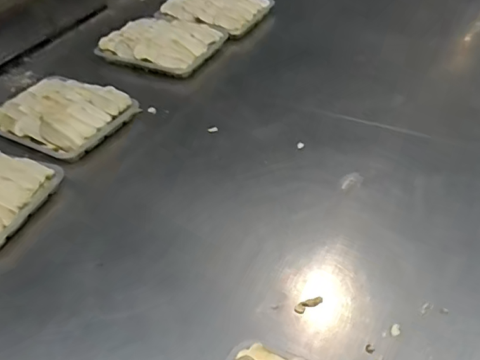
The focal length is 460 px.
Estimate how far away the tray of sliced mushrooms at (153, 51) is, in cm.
74.9
